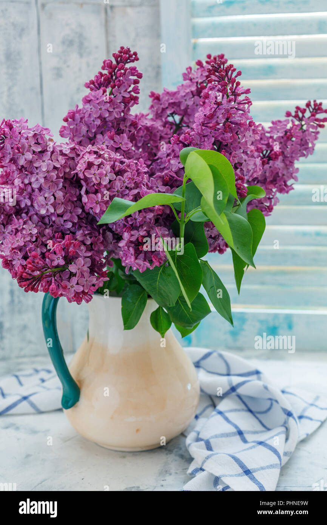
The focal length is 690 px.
Q1. Compared to 0.2 meters, is the cream glazed jug at (124, 378) wider? Return JSON.
A1. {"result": false}

Q2. How distant is the cream glazed jug at (124, 378) from the green handle at (57, 352)? (in m) Return JSON.
A2. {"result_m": 0.086}

Q3. What's the end-to-end length of the cream glazed jug at (124, 378)? (in m) Return JSON.
A3. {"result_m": 0.232}

Q4. What's the biggest dimension of the green handle at (57, 352)? (in m) Return JSON.
A4. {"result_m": 0.139}

Q5. What's the distance from my viewpoint to the cream glazed jug at (124, 378)? (in m) Return JSON.
A5. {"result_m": 0.829}

